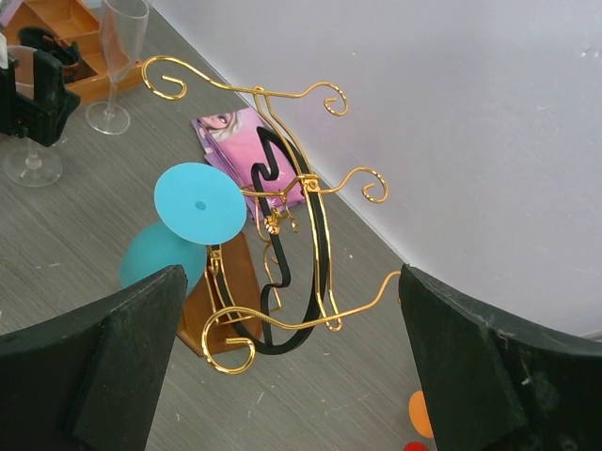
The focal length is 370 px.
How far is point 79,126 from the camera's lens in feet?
1.901

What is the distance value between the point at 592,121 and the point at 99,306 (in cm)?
67.7

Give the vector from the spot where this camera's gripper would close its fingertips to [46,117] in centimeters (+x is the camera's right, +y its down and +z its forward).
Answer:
(-24.5, -12.9, 21.3)

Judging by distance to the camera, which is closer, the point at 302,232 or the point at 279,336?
the point at 279,336

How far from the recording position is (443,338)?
105mm

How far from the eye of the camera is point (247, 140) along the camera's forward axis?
0.709 metres

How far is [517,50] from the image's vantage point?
21.13 inches

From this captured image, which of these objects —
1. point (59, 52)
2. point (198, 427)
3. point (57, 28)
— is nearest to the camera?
point (198, 427)

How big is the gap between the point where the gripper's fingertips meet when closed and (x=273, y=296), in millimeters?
466

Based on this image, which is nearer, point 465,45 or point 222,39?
point 465,45

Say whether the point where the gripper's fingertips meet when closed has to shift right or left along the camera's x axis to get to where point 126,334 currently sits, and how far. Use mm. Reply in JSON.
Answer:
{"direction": "left", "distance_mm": 44}

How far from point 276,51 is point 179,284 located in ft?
2.296

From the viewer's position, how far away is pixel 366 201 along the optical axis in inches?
31.84

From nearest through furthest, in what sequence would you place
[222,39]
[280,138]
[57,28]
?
1. [280,138]
2. [57,28]
3. [222,39]

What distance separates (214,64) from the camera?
0.822m

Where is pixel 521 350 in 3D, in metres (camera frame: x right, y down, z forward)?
(0.043, 0.023, 0.069)

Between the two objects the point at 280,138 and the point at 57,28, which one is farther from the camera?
the point at 57,28

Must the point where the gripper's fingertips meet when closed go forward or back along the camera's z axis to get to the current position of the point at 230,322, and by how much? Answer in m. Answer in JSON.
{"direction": "forward", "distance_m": 0.360}

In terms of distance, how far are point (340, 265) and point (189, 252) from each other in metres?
0.409

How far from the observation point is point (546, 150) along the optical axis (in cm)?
58.4

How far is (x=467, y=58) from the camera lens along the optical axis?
22.63 inches

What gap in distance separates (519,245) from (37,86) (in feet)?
2.506

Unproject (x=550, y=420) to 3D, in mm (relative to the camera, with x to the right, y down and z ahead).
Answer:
(45, 33, 64)

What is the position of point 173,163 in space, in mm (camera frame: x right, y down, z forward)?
(-211, -115, 635)

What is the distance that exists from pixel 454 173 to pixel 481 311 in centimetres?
64.5

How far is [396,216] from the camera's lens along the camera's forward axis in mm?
792

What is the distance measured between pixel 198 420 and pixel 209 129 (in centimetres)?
48.2
